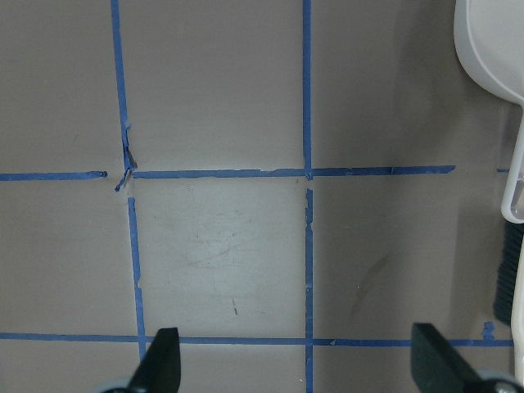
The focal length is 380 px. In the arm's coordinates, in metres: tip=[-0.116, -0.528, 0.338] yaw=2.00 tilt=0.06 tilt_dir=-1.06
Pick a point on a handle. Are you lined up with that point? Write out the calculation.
Handle: at (512, 208)
Going straight down, the gripper lands at: (292, 209)
Error right in the image ~ 0.239 m
Error up in the image ~ 0.010 m
Image right, in the arm's axes = (cos(yaw), sin(yaw)) = (cos(2.00), sin(2.00)) = (-0.416, 0.909)
Image up, in the arm's axes = (-sin(yaw), cos(yaw)) = (-0.909, -0.416)
Move = error right * image right + error up * image up = 0.239 * (-0.416, 0.909) + 0.010 * (-0.909, -0.416) = (-0.109, 0.213) m
Goal = tip + move = (-0.116, -0.528) + (-0.109, 0.213) = (-0.225, -0.315) m
Distance to move = sqrt((-0.109)**2 + 0.213**2) = 0.239 m
Lined up (within 0.02 m)? 0.239 >= 0.02, so no
